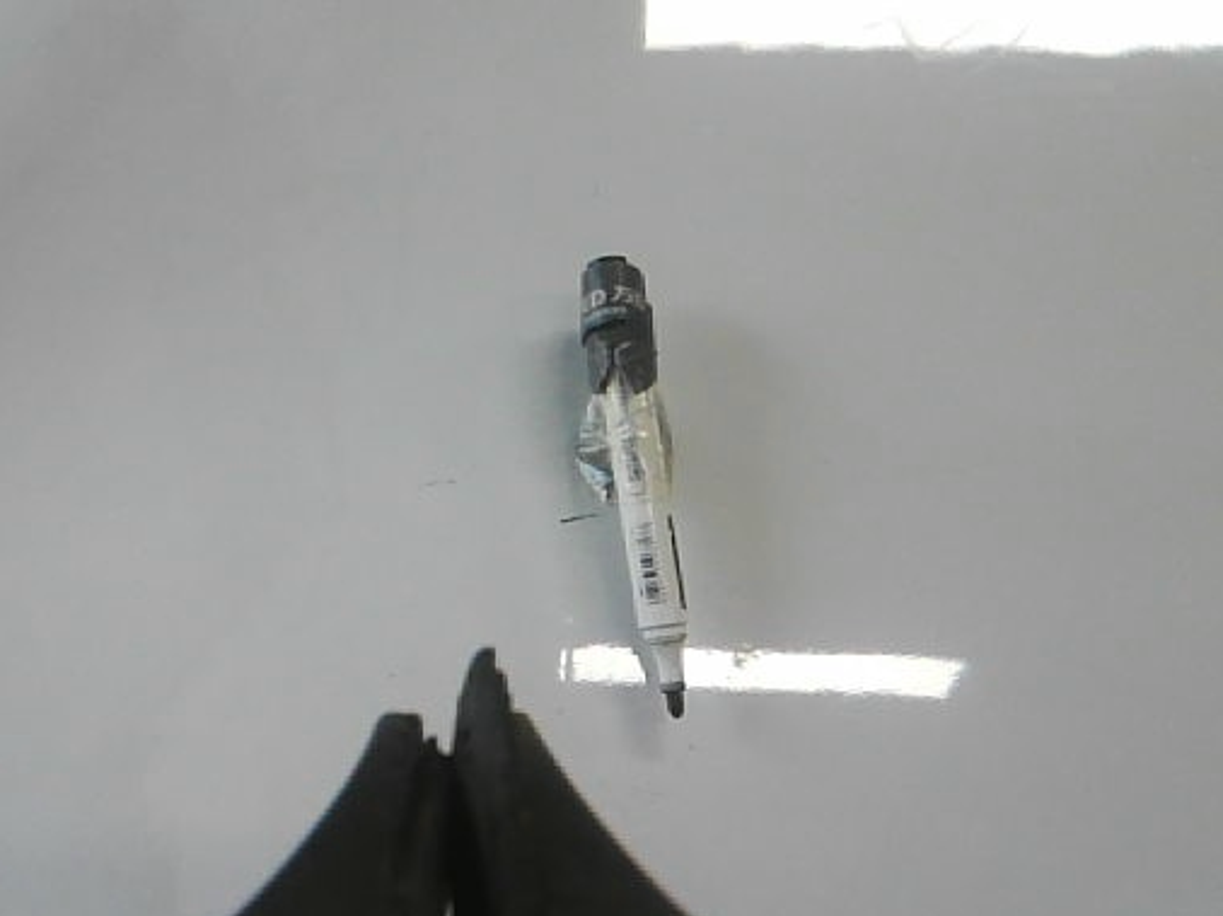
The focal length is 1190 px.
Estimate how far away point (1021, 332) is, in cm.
37.9
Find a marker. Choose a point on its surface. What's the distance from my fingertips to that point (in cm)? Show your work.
Where the fingertips would meet: pixel (454, 869), depth ≈ 11.6 cm
Marker: pixel (615, 312), depth ≈ 34.8 cm
Forward = object depth - fingertip depth = 34.8 - 11.6 = 23.2 cm
Right of the fingertips ≈ 4.6 cm
Down from the fingertips ≈ -9.7 cm
Distance = √(forward² + right² + down²) = √(23.2² + 4.6² + (-9.7)²) = 25.6 cm
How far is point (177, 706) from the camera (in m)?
0.36
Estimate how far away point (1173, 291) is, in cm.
38.0
